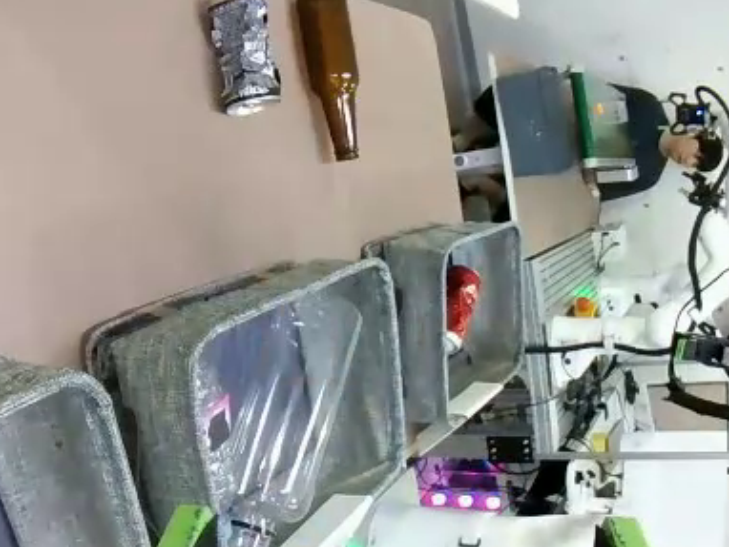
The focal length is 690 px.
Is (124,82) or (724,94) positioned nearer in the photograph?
(124,82)

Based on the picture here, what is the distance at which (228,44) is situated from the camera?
1.944 feet

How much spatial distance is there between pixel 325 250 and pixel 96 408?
1.368 feet

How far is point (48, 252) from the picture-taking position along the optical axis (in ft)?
1.477

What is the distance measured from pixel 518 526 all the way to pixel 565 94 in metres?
1.436

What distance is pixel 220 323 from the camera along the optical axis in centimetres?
44.1

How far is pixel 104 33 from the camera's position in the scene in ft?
1.650

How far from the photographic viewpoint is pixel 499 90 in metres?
1.858

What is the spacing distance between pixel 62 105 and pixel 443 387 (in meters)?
0.503

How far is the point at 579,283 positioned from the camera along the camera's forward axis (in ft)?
7.500

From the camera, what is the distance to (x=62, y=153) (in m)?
0.465

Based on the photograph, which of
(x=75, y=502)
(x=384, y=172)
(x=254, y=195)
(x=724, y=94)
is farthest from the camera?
(x=724, y=94)

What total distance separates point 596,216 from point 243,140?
220.1 centimetres

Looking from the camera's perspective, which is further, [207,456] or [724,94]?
[724,94]

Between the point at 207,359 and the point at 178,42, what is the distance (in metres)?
0.277

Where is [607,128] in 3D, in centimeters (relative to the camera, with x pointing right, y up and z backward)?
(82.8, 51.1, -225.0)

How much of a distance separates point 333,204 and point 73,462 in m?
0.450

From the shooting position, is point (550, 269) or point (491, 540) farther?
point (550, 269)

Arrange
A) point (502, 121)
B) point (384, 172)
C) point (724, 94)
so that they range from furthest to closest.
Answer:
point (724, 94) → point (502, 121) → point (384, 172)

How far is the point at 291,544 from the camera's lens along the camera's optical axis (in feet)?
1.827

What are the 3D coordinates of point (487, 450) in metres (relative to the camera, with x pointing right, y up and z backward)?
(0.417, -0.592, -2.255)

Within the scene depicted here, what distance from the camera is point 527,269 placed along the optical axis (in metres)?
1.857

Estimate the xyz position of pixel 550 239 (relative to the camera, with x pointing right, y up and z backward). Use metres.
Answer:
(0.558, 0.110, -2.035)
